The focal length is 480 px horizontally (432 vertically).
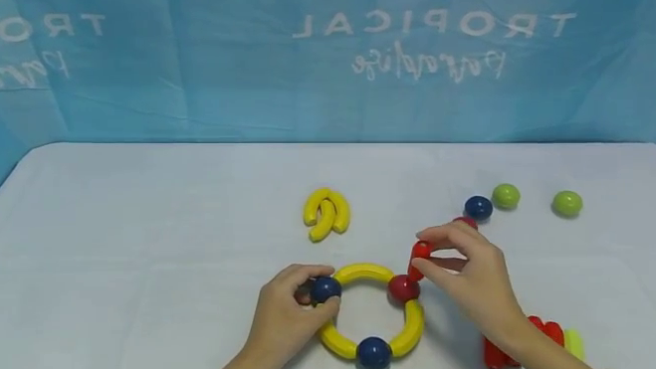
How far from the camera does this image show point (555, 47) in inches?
25.47

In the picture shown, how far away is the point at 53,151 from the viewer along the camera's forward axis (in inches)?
29.67

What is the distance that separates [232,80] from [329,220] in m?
0.267

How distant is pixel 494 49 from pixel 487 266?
0.354 m

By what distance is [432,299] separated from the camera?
578 mm

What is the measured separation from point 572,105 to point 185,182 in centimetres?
59.6

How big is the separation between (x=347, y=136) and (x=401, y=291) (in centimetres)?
31.6

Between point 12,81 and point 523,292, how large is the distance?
2.376 ft

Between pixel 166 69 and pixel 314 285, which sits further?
pixel 166 69

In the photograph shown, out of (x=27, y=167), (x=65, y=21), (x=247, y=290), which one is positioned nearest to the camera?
(x=247, y=290)

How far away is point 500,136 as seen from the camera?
0.806 metres

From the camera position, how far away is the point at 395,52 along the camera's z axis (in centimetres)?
66.8

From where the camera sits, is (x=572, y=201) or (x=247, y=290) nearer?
(x=247, y=290)

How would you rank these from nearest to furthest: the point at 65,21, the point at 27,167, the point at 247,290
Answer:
the point at 247,290 < the point at 65,21 < the point at 27,167

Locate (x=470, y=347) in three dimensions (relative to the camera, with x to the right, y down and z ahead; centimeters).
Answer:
(14.5, 18.3, 53.2)

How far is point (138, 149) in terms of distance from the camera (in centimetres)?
76.3

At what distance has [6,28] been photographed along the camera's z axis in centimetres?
59.9

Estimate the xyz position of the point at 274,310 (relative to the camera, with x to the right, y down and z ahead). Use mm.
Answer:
(-54, 136, 499)

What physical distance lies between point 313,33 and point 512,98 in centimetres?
32.7

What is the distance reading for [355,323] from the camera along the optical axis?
1.827 ft

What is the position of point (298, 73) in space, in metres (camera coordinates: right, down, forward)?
(-0.042, -0.178, 0.680)

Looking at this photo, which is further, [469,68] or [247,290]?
[469,68]

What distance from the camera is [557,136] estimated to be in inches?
31.82
